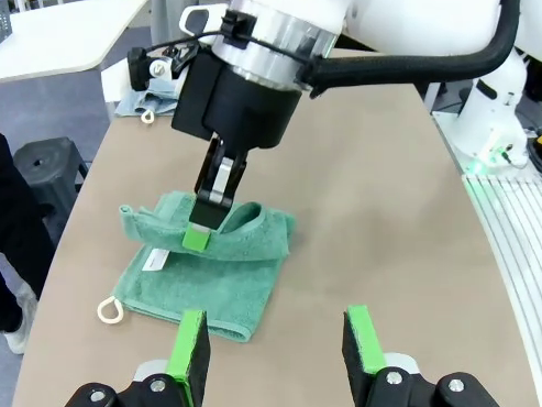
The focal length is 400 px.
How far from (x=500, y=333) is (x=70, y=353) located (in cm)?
50.9

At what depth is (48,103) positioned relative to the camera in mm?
2344

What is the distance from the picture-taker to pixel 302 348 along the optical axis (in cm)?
40.5

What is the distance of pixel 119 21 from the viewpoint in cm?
105.6

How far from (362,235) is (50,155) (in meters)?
1.26

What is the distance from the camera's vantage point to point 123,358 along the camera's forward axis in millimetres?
385

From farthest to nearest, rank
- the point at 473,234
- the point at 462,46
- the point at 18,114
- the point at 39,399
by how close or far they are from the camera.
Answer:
the point at 18,114, the point at 473,234, the point at 39,399, the point at 462,46

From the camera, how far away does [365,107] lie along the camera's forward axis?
735 millimetres

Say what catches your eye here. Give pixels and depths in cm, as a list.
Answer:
- green towel (206, 268): 46.9 cm

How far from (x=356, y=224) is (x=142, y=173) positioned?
325 millimetres

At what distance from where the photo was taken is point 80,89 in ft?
8.11

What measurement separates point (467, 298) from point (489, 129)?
51.1 cm

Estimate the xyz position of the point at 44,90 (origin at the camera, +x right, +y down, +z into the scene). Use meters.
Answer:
(-1.628, -0.827, 2.479)

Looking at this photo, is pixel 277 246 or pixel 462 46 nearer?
pixel 462 46

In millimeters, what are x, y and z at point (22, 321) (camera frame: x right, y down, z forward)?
(-893, 413, 1191)

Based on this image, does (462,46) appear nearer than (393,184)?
Yes

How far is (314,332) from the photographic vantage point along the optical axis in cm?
41.9

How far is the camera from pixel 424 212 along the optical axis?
0.55 m
